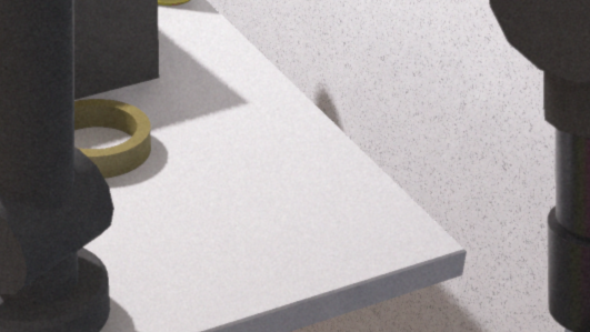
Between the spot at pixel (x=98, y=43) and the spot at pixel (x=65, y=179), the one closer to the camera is the spot at pixel (x=65, y=179).
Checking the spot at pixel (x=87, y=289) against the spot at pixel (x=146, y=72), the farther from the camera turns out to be the spot at pixel (x=146, y=72).
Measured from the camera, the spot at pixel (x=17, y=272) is 29 inches away.
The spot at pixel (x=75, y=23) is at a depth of 41 inches.
